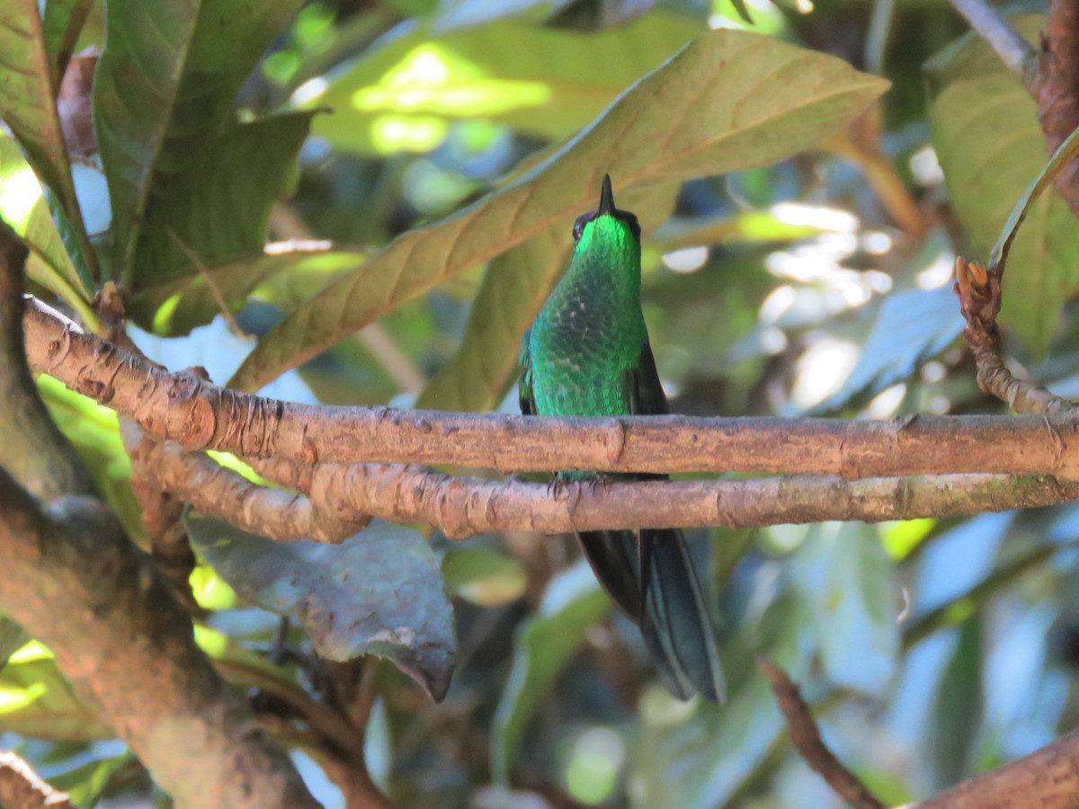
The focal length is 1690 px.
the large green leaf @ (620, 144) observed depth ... 31 cm
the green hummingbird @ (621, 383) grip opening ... 3 cm
